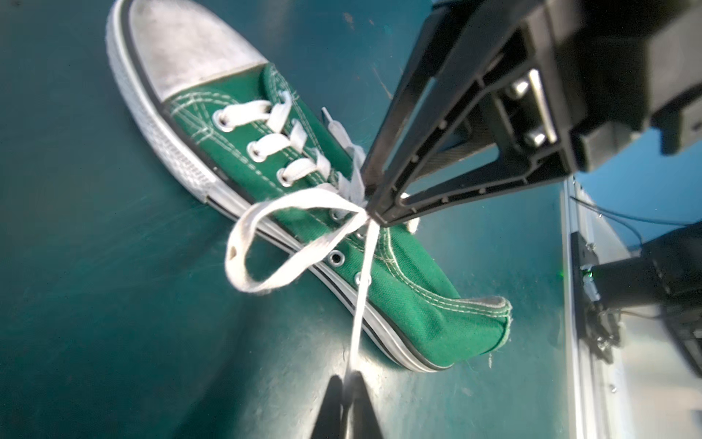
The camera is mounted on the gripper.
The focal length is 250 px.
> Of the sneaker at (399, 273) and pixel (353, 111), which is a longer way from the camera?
pixel (353, 111)
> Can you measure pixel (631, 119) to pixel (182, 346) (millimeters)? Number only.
190
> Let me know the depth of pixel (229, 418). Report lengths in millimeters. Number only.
112
